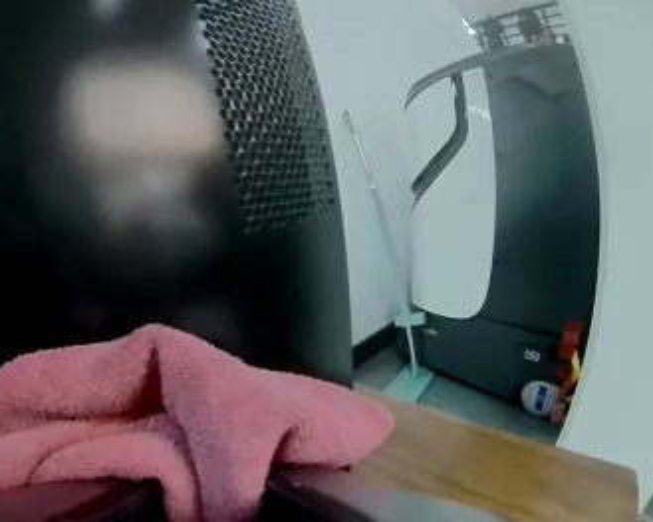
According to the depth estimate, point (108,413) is 3 inches from the camera.
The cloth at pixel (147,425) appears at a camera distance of 3 inches.
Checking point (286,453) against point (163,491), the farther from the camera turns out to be point (286,453).
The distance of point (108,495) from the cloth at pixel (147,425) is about 1 inch.
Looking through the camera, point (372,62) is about 56 inches away.
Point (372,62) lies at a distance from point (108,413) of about 67 inches.
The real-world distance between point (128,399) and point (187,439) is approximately 1 inch.
